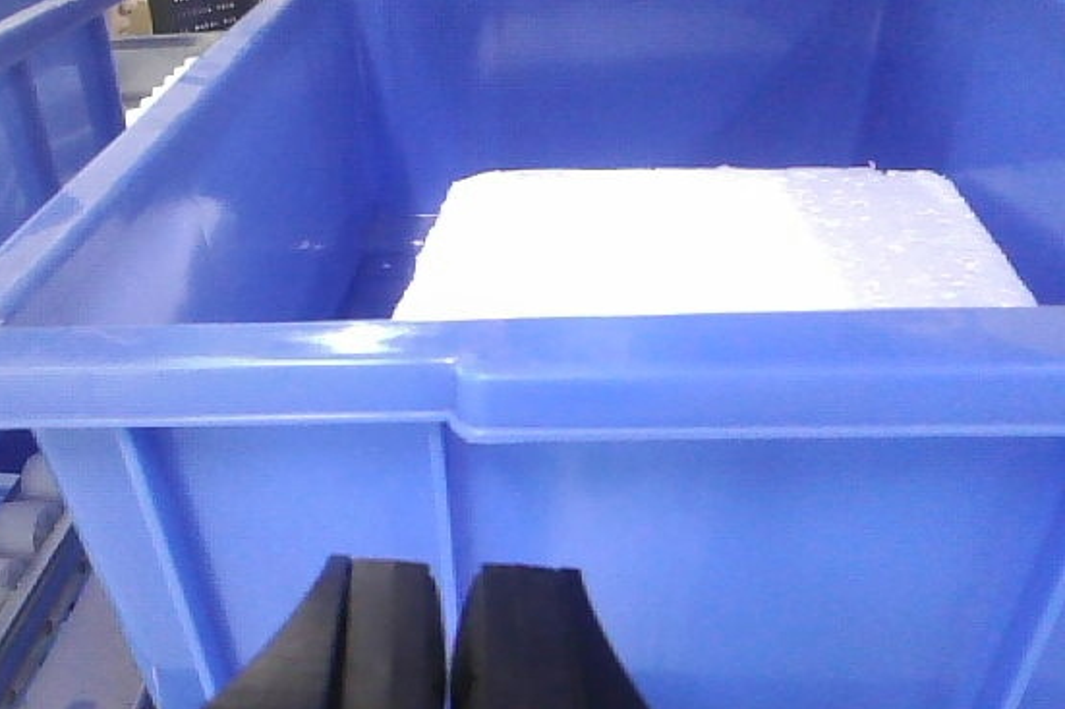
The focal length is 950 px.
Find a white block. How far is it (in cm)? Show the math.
Position in the image: (708, 238)
Endpoints: (422, 247), (988, 234)
Apparent size = √((988 − 422)² + (247 − 234)²) = 566 px
Real size ≈ 24.0 cm
Distance from the camera = focal length × real size ÷ apparent size = 950 × 24.0 ÷ 566 = 40.3 cm
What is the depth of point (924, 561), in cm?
21.6
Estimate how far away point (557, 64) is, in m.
0.60
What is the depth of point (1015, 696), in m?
0.23
